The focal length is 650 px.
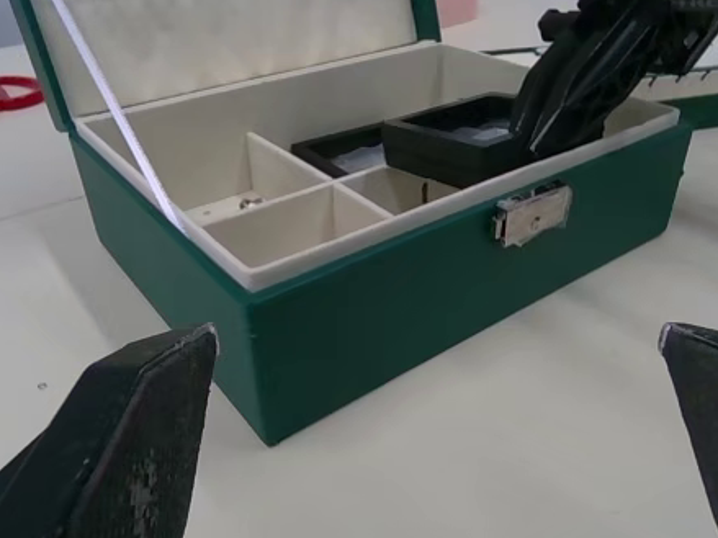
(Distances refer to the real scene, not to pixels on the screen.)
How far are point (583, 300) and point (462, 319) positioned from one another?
0.204 feet

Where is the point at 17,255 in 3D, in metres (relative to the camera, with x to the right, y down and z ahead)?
(-0.161, -0.006, 0.309)

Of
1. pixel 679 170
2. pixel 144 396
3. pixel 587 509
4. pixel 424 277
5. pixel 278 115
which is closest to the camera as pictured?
pixel 144 396

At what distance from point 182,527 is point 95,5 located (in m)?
0.293

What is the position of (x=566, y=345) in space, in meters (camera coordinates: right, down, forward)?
(0.079, 0.029, 0.240)

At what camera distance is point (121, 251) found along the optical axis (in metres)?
0.280

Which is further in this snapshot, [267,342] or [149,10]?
[149,10]

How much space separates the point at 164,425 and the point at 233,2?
1.036ft

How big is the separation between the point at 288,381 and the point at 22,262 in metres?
0.177

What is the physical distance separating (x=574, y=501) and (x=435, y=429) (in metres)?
0.048

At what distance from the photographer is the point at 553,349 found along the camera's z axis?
0.238 m

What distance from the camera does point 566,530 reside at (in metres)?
0.173

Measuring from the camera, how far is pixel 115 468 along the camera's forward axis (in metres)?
0.064

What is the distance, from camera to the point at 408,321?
21.8 centimetres

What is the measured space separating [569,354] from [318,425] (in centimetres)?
9.7

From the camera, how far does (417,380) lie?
227 millimetres

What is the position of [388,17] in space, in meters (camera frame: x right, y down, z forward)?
(0.018, -0.155, 0.399)

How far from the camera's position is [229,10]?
34.6cm

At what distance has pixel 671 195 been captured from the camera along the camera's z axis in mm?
296

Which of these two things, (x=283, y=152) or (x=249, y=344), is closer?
(x=249, y=344)

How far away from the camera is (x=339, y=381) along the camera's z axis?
0.210m

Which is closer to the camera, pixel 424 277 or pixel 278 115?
pixel 424 277

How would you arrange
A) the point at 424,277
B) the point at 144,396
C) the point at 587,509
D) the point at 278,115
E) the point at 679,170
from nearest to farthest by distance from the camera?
the point at 144,396
the point at 587,509
the point at 424,277
the point at 679,170
the point at 278,115
